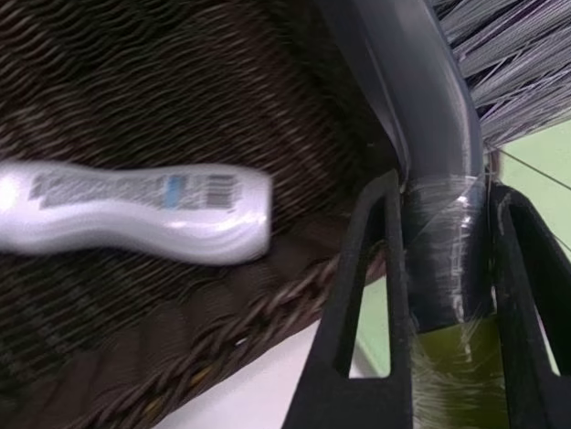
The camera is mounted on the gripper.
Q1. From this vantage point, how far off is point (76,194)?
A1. 10.7in.

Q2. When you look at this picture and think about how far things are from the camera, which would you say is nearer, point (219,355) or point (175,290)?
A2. Point (219,355) is closest.

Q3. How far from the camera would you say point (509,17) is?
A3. Roughly 5.2in from the viewpoint.

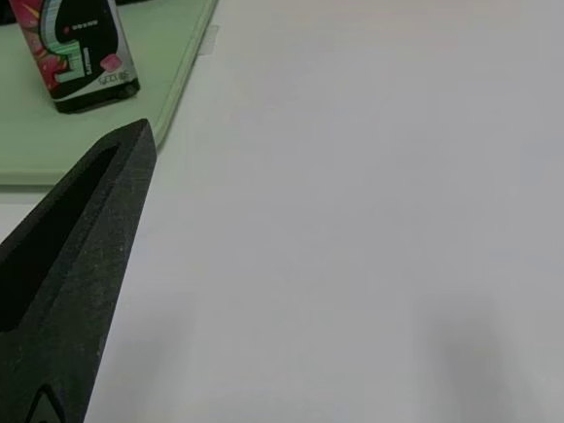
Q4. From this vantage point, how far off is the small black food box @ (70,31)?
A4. 11.1in.

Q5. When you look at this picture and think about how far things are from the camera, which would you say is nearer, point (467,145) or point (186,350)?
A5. Point (186,350) is closest.

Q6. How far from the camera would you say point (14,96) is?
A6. Roughly 12.7in from the viewpoint.

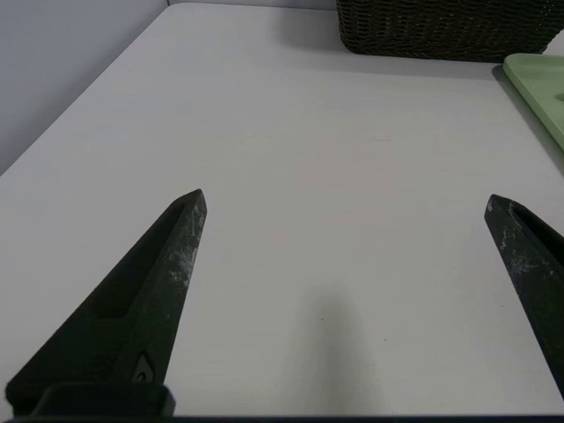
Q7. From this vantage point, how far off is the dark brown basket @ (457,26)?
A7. 15.4in.

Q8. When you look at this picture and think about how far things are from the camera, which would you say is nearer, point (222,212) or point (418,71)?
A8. Point (222,212) is closest.

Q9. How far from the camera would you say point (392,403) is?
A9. Roughly 6.3in from the viewpoint.

